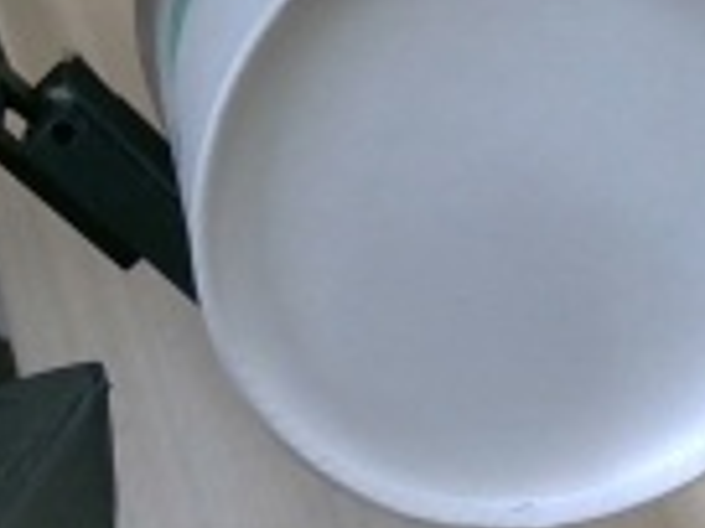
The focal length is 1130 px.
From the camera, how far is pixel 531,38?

3.3 in.

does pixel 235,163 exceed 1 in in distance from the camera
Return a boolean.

True

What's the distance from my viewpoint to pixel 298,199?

3.4 in.

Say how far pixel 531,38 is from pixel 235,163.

0.9 in.

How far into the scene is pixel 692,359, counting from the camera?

3.6 in.

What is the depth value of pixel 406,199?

3.4 in.

